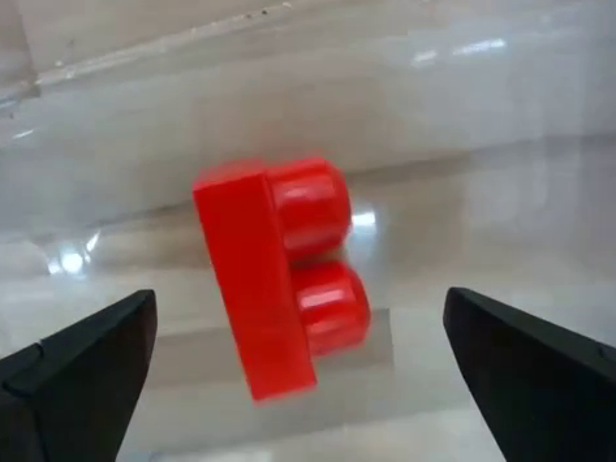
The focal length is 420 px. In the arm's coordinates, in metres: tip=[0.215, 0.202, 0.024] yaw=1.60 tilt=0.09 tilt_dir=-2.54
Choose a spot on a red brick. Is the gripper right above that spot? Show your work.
Red brick: at (281, 273)
Going straight down, the gripper lands at: (304, 303)
Error right in the picture: about -0.006 m
Error up in the picture: about 0.010 m
Picture right, in the arm's axes = (cos(yaw), sin(yaw)) = (cos(1.60), sin(1.60)) = (-0.029, 1.000)
Picture up, in the arm's axes = (-sin(yaw), cos(yaw)) = (-1.000, -0.029)
Move = error right * picture right + error up * picture up = -0.006 * (-0.029, 1.000) + 0.010 * (-1.000, -0.029) = (-0.010, -0.006) m
New position = tip + move = (0.215, 0.202) + (-0.010, -0.006) = (0.205, 0.196) m
Distance to move = sqrt((-0.010)^2 + (-0.006)^2) = 0.012 m
Lined up (within 0.02 m)? 0.012 < 0.02, so yes
